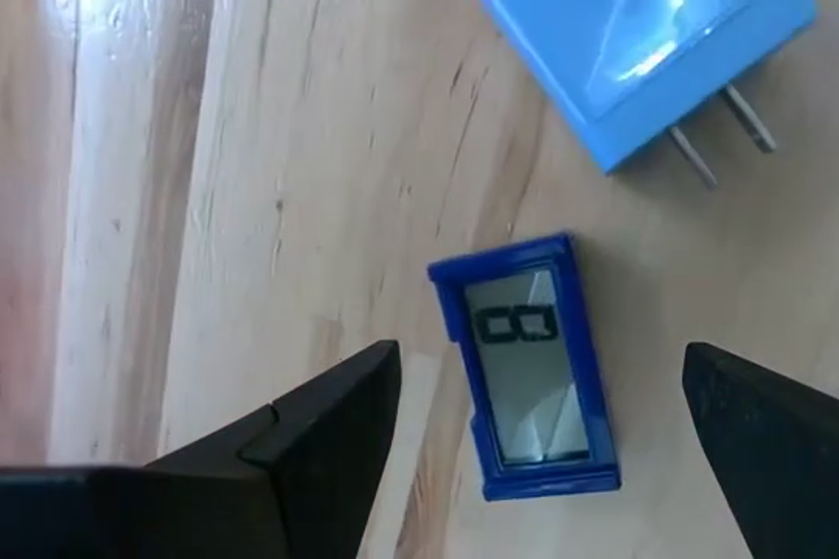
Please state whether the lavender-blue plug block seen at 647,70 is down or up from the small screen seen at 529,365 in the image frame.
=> up
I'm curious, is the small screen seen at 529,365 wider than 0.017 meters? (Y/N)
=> Y
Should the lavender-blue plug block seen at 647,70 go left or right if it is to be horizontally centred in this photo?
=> left
